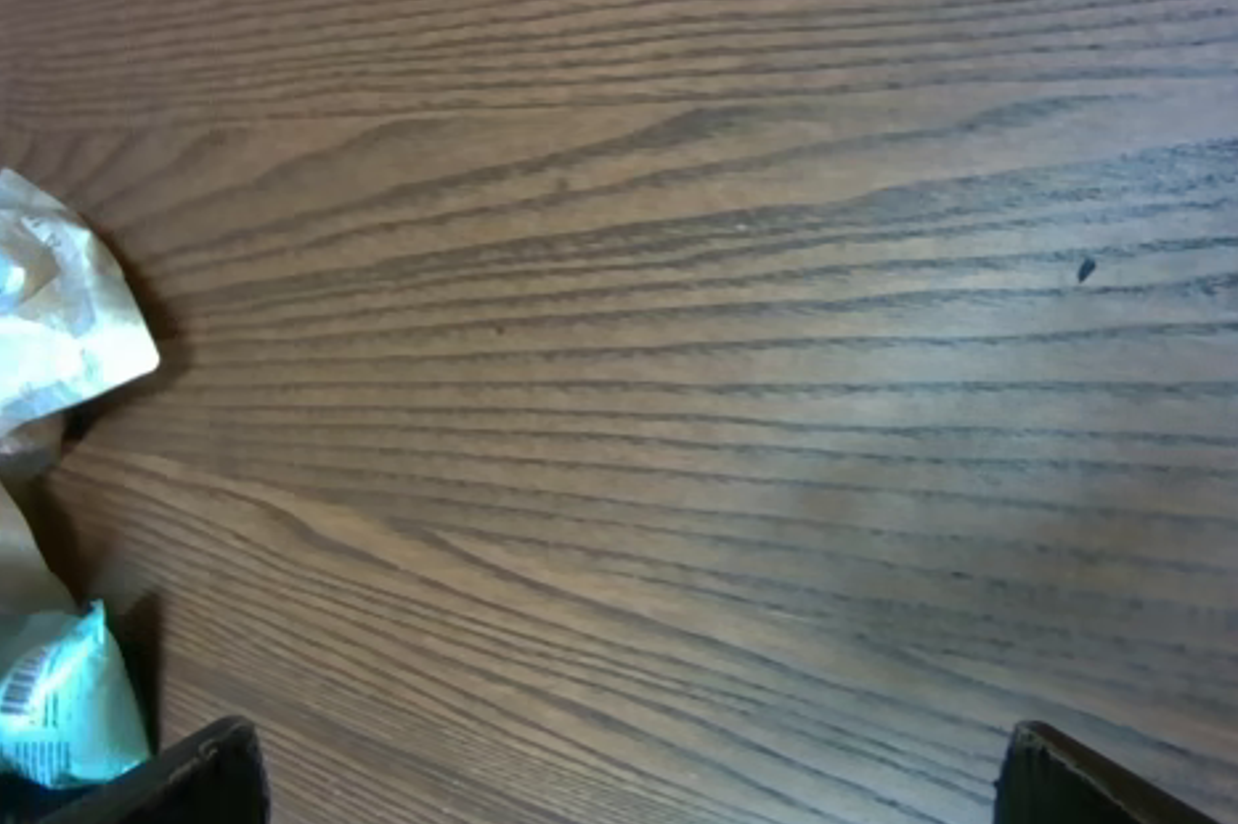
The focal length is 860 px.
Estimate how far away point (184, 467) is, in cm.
31.2
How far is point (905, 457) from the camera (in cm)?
19.0
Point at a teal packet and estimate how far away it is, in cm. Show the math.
Location: (54, 724)
Endpoints: (15, 634), (66, 785)
Apparent size = √((66 - 15)² + (785 - 634)²) = 159 px
Physical size ≈ 6.0 cm
Depth = focal length × physical size / apparent size = 860 × 6.0 / 159 = 32.5 cm
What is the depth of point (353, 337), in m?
0.267
